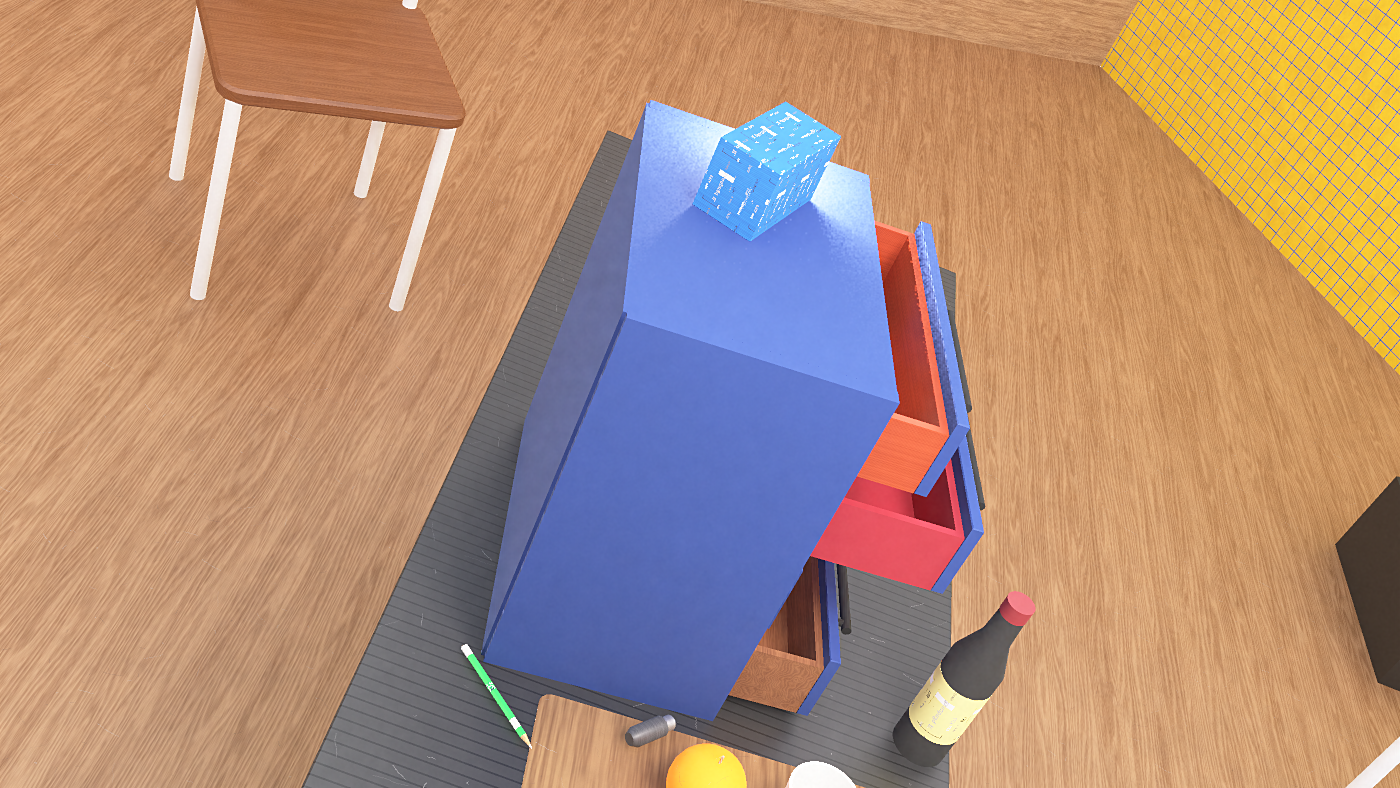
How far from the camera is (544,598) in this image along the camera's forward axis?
53.99 inches

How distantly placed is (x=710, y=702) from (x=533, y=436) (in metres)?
0.342

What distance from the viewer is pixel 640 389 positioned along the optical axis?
1214mm

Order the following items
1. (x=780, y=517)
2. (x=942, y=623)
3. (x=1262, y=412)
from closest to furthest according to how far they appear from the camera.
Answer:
(x=780, y=517) < (x=942, y=623) < (x=1262, y=412)

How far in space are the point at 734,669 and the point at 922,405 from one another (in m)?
0.324

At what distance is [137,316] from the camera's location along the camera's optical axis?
103.29 inches

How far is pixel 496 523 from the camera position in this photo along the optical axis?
1577mm

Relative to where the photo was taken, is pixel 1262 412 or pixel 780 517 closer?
pixel 780 517

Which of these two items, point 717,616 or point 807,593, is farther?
point 807,593

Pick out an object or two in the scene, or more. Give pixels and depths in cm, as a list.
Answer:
- pencil (495, 694): 139.4 cm
- plug (649, 730): 141.0 cm

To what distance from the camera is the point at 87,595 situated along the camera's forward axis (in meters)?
2.145

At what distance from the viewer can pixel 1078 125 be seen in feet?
16.256

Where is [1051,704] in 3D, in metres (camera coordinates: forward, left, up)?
(2.716, -0.655, -0.579)

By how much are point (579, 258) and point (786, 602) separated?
0.636m

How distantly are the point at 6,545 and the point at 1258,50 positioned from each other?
4.178m

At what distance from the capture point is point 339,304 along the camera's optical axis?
285.0cm

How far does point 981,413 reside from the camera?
3.381 meters

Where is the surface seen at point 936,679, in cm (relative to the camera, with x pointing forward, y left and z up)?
(148.5, -24.1, -29.1)
